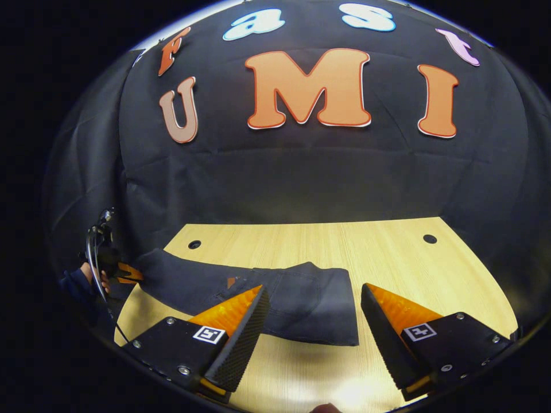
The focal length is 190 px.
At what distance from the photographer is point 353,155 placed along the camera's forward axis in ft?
1.665

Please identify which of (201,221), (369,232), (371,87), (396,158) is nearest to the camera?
(371,87)

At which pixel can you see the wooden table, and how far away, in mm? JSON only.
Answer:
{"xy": [390, 252], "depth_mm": 471}

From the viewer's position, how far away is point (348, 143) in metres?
0.486

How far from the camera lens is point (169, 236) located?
0.907 m

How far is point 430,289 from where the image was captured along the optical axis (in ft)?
0.980

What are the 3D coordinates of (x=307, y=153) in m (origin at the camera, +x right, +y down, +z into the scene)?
(0.093, -0.186, 0.539)

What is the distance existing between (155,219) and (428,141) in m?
1.276

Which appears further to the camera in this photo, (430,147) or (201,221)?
(201,221)

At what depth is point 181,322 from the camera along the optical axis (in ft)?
0.246

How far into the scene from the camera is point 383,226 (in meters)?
0.599

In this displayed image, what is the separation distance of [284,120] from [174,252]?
64.7cm

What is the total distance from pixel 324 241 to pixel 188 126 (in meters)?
0.679

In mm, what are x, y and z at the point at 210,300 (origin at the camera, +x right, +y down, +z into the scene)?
(-173, 256, 382)

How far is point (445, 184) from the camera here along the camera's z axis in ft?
1.529

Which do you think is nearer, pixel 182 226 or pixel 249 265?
pixel 249 265

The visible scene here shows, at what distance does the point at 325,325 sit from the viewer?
292 millimetres

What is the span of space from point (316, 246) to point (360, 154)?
0.358m
